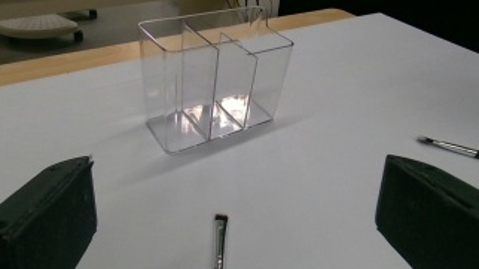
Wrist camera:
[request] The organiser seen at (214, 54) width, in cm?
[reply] About 13.2cm.
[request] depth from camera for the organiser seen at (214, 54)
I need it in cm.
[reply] Around 25.0cm.
